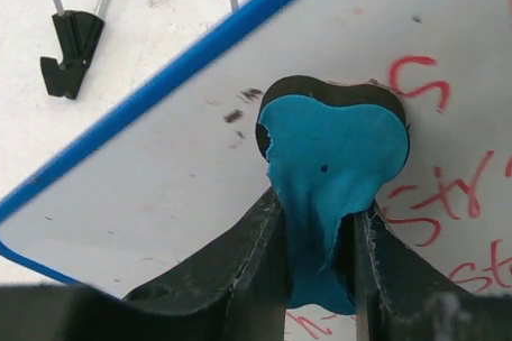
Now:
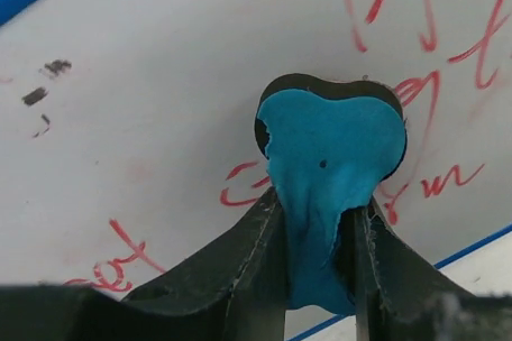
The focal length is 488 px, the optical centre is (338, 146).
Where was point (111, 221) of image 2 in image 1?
hidden
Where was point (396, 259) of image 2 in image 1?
on the gripper
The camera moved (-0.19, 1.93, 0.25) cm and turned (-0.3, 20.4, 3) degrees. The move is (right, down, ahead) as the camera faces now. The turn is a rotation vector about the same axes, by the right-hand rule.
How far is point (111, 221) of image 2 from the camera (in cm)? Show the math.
Match in image 1: hidden, so can't triangulate
Estimated depth ≈ 15.4 cm
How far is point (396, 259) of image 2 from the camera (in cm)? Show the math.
Match in image 1: it moves with the camera, so can't triangulate
Estimated depth ≈ 9.4 cm
